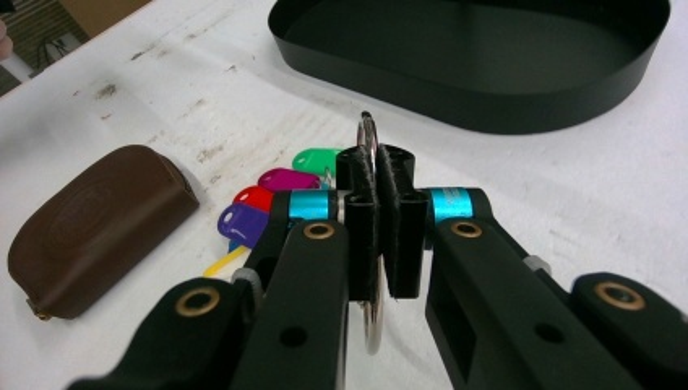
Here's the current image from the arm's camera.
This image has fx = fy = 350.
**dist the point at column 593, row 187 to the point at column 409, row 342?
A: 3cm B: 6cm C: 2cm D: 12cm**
D

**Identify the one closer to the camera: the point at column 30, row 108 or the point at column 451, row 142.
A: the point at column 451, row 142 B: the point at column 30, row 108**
A

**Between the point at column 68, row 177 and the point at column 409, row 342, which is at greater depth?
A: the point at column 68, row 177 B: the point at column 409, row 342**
A

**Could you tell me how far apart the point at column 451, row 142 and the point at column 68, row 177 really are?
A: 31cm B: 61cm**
A

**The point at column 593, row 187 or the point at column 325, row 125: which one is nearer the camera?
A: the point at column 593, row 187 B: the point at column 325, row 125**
A

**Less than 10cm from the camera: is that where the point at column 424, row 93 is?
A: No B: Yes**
A

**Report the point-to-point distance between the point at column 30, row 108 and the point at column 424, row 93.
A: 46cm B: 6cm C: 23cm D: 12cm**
A

